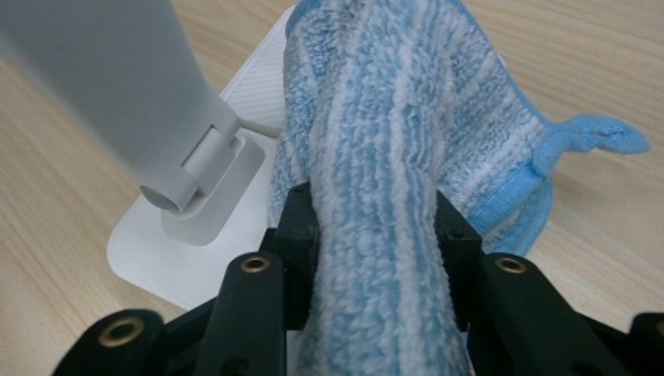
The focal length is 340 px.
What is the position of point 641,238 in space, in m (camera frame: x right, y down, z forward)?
(0.123, 0.020, 0.134)

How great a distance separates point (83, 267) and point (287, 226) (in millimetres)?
112

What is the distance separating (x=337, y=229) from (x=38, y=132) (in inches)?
7.45

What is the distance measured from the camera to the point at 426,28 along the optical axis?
9.0 cm

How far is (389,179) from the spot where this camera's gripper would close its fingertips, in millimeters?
39

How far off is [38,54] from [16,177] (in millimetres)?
133

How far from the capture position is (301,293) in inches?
2.85

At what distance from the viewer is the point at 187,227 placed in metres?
0.132

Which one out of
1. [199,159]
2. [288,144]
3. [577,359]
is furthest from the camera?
[199,159]

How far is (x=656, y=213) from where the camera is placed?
13.9cm

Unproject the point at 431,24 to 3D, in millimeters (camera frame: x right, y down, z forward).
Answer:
(27, -44, 91)

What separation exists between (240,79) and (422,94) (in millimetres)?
120

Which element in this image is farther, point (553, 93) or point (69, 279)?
point (553, 93)

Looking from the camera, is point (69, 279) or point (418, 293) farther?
point (69, 279)

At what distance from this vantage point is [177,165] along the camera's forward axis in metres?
0.115

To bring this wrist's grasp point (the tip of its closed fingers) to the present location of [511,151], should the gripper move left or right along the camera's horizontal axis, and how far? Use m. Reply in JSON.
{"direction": "right", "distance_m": 0.048}

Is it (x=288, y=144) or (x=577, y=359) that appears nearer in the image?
(x=577, y=359)

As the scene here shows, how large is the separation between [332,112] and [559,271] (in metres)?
0.111

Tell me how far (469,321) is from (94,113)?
99 millimetres

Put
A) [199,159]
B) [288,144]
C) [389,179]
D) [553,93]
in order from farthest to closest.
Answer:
1. [553,93]
2. [199,159]
3. [288,144]
4. [389,179]

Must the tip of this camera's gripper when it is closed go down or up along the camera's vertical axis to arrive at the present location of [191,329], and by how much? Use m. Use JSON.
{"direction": "down", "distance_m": 0.020}

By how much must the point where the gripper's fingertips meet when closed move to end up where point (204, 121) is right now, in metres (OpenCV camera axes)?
(-0.053, -0.030, 0.006)

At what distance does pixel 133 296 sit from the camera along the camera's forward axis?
13.0 centimetres

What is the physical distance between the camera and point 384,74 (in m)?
0.084

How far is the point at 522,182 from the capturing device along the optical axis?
0.105 metres

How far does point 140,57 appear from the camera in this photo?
0.087m

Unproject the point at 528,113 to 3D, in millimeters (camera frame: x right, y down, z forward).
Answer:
(63, -24, 107)
